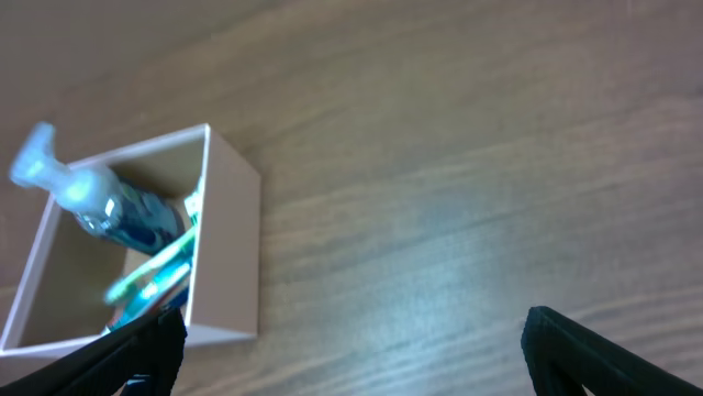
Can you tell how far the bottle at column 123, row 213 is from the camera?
Roughly 13.5 inches.
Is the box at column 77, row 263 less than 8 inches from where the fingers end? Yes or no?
No.
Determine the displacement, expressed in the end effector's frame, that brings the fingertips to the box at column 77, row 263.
Left by 11.4 inches, down by 5.9 inches and forward by 9.4 inches.
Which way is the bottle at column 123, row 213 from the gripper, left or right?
Left.
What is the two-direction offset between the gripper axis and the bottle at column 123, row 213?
Left by 8.7 inches and down by 3.4 inches.
